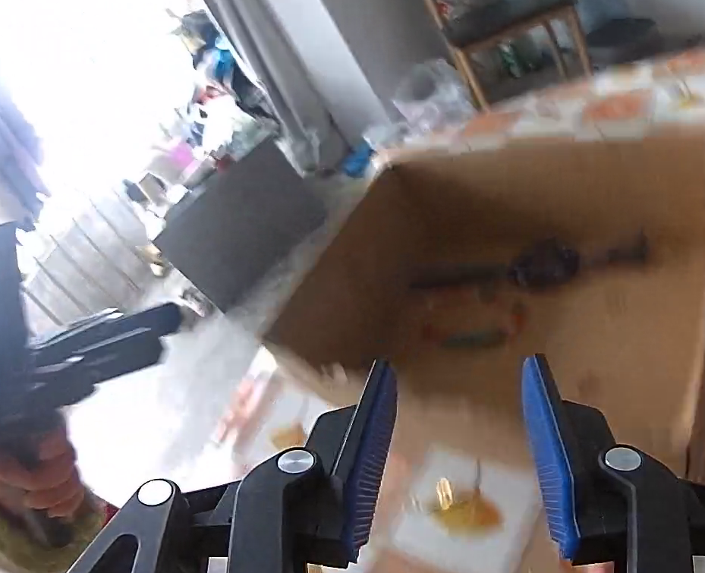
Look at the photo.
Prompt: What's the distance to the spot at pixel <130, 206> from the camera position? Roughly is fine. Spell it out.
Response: Two hundred thirty-eight centimetres.

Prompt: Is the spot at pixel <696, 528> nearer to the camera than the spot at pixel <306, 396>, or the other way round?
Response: The spot at pixel <696, 528>.

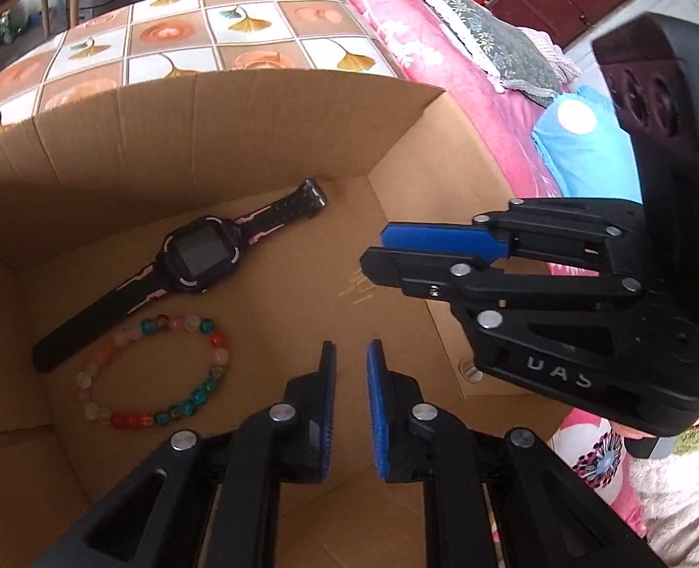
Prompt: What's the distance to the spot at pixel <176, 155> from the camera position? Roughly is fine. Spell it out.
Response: Thirteen centimetres.

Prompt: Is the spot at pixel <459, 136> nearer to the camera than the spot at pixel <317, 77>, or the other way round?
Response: The spot at pixel <317, 77>.

